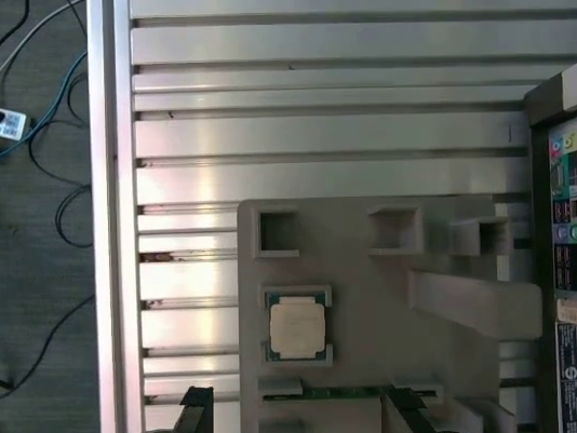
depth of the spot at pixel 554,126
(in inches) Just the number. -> 13.8
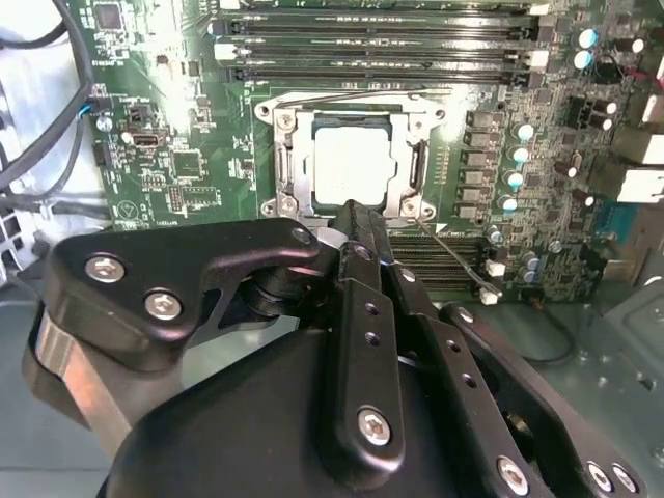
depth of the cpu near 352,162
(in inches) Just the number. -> 8.9
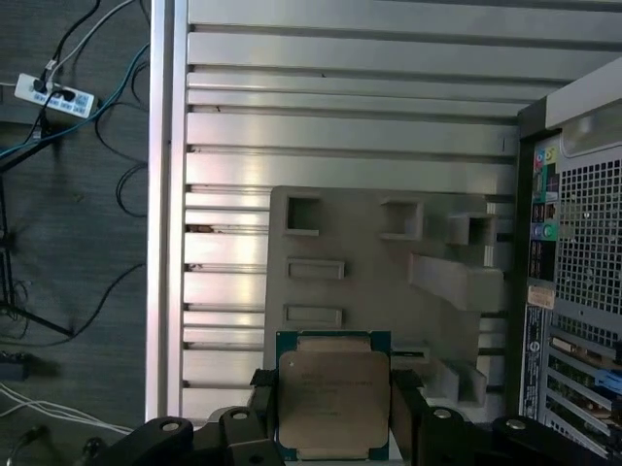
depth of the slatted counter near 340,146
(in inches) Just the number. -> 15.1
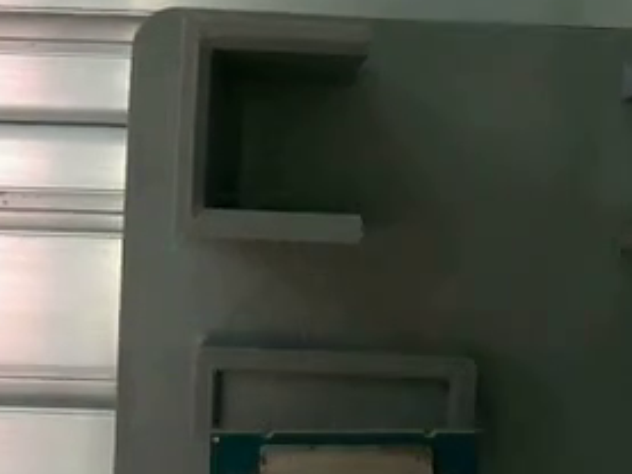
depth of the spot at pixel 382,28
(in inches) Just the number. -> 7.6
